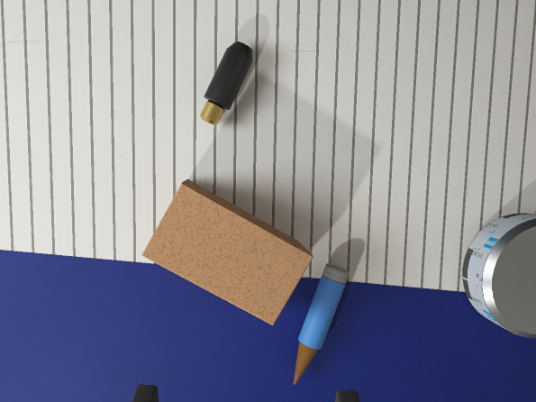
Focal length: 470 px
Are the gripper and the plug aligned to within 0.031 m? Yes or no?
No
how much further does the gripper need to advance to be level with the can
0.181 m
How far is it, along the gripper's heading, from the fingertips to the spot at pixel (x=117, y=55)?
0.243 m
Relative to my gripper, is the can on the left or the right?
Right
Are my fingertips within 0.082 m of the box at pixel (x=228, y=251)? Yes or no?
No
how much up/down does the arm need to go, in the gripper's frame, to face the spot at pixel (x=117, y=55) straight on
Up by 0.053 m
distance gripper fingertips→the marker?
0.215 m
